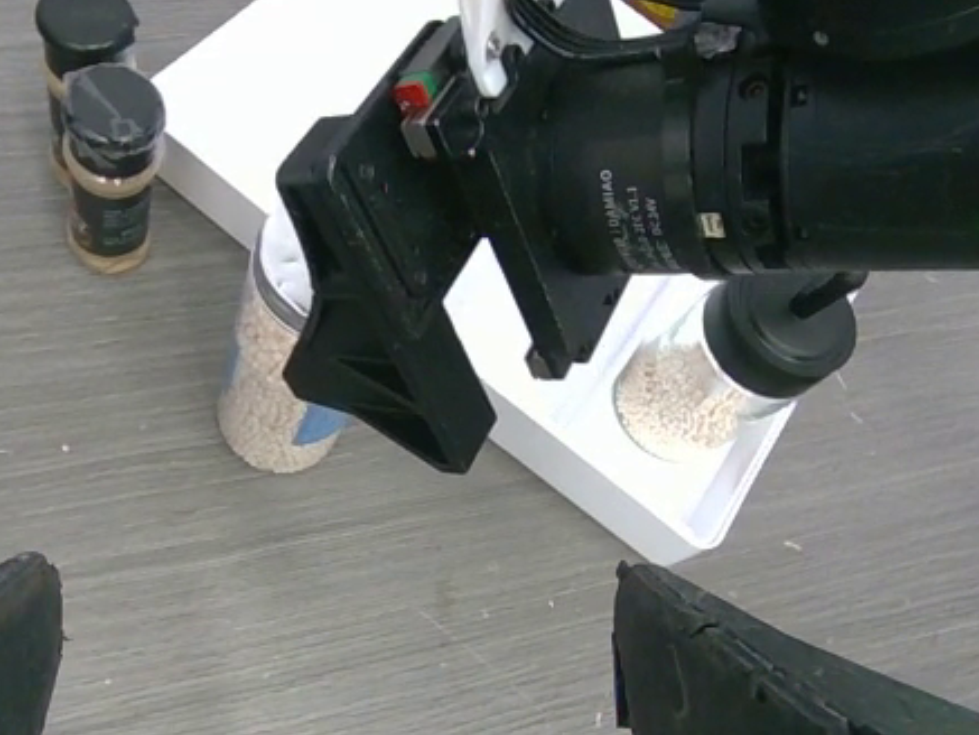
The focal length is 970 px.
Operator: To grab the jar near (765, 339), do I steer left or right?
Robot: right
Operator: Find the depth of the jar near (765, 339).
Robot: around 40.6 centimetres
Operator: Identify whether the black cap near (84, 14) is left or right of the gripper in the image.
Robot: left
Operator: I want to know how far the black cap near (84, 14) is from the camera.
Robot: around 39.6 centimetres
